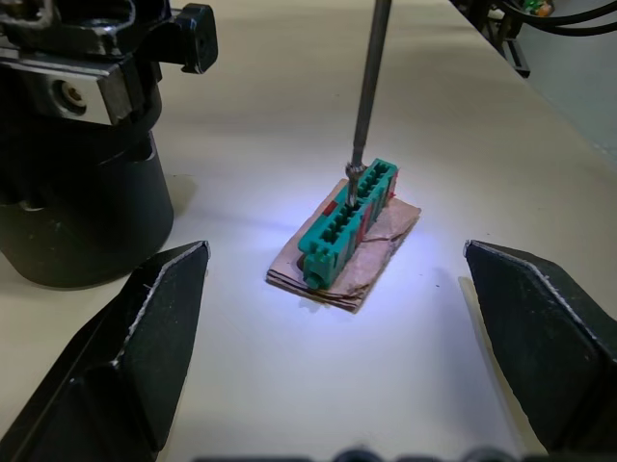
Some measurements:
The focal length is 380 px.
Q: I want to know how far the small green terminal block at pixel (346,224) is from the camera. In m, please. A rough figure will do. Digits only.
A: 0.10
Q: Check which of point (545,311) and point (332,207) is farther from the camera.
A: point (332,207)
Q: What depth would a depth sensor at the camera report for point (164,243)? In m, please. A rough figure will do. Digits only.
A: 0.11
